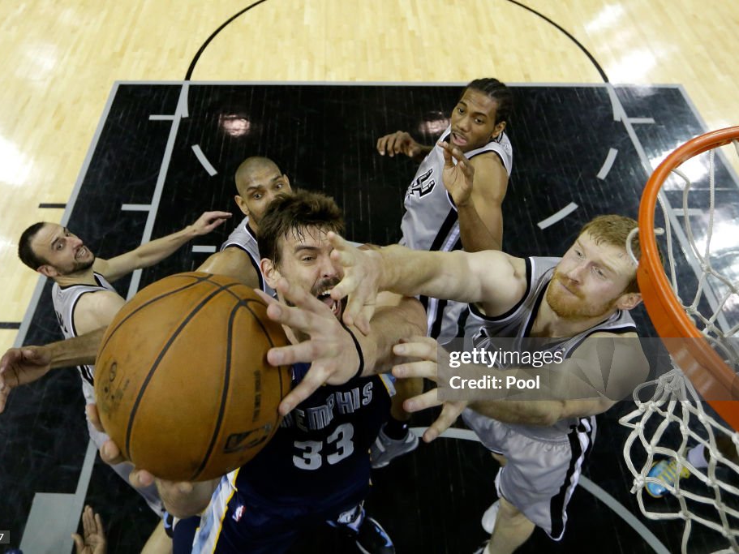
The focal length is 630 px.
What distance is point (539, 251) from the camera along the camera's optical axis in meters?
4.45

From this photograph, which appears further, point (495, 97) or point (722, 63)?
point (722, 63)

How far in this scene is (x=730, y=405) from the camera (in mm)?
1758

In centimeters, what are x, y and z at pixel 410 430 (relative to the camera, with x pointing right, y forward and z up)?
(23, 351, -85)

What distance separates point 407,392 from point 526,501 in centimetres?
70

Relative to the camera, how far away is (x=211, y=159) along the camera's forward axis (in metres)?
5.03

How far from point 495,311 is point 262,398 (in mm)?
1202

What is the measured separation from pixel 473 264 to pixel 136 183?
3.40m

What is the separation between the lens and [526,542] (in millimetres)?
3156

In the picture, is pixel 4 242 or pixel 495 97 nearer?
pixel 495 97

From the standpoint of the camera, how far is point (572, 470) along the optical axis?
2.75 meters

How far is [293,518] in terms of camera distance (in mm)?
2360

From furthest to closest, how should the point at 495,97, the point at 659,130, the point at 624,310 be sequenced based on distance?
1. the point at 659,130
2. the point at 495,97
3. the point at 624,310

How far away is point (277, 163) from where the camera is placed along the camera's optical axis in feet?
16.2

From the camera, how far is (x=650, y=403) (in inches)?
83.9

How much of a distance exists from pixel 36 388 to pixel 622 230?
3.32 m

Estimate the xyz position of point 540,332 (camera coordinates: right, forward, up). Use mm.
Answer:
(699, 2586, -229)

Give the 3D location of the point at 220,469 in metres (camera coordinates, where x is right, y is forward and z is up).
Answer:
(-0.42, 1.75, -0.54)

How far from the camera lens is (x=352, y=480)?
2442mm

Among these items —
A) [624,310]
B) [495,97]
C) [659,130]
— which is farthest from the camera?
[659,130]

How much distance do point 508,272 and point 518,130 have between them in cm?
321

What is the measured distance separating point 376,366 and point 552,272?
915 mm

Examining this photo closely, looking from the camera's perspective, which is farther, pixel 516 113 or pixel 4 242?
pixel 516 113
